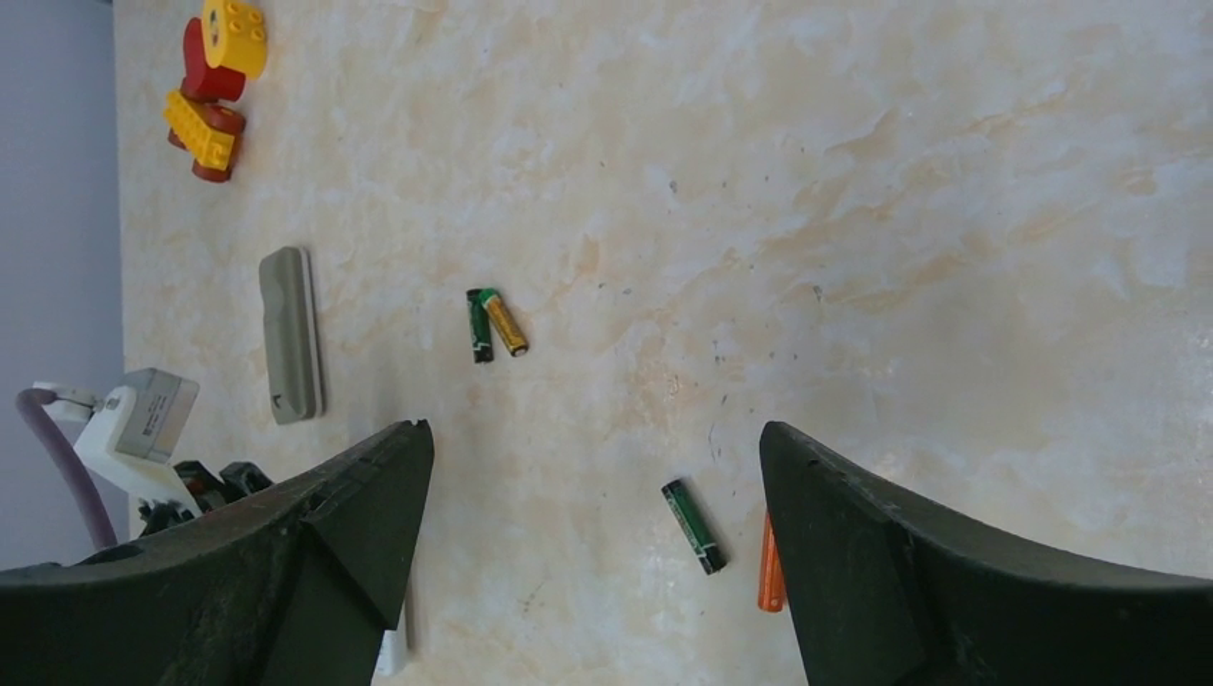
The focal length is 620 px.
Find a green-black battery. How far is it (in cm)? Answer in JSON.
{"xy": [693, 522], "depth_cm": 27.5}
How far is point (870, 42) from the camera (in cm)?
23.7
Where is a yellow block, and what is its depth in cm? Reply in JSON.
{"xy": [233, 53], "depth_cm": 49.4}
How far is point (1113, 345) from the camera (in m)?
0.195
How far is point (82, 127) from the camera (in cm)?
72.9
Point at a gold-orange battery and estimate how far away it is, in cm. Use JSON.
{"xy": [491, 299], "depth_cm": 34.7}
